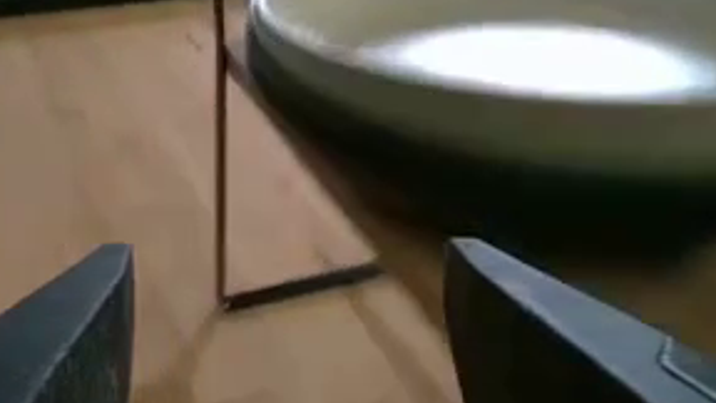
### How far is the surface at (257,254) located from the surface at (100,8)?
Roughly 39.6 centimetres in a straight line.

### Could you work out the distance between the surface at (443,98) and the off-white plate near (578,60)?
Roughly 12.6 centimetres in a straight line.

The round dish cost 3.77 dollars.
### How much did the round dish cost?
The round dish cost 3.77 dollars.

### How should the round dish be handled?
Grip the rim gently, keep it level

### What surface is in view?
A light brown, wood-like surface

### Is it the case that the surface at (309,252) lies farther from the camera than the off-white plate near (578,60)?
yes

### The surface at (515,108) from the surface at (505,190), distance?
Around 2.2 centimetres.

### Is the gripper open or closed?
The gripper is open.

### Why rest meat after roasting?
To help it keep its juices

